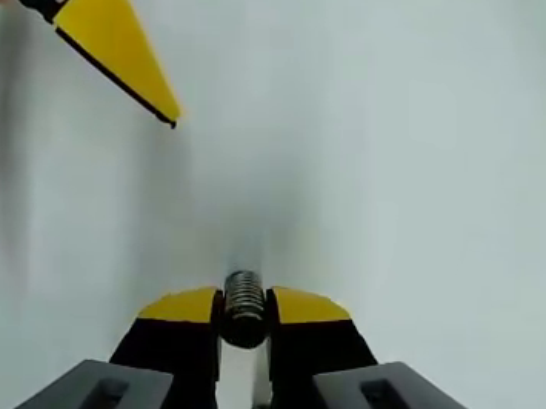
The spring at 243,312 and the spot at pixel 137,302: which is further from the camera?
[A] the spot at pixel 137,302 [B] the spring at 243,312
A

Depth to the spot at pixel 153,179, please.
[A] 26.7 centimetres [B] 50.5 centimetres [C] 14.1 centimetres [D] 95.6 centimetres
C

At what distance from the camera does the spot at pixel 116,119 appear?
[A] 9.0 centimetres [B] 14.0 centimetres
B

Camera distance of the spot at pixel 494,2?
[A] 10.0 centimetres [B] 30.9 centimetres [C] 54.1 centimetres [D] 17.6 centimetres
D

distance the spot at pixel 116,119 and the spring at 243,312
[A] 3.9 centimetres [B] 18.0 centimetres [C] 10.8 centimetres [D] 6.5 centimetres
C

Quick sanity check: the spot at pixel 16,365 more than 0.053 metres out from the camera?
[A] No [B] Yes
B

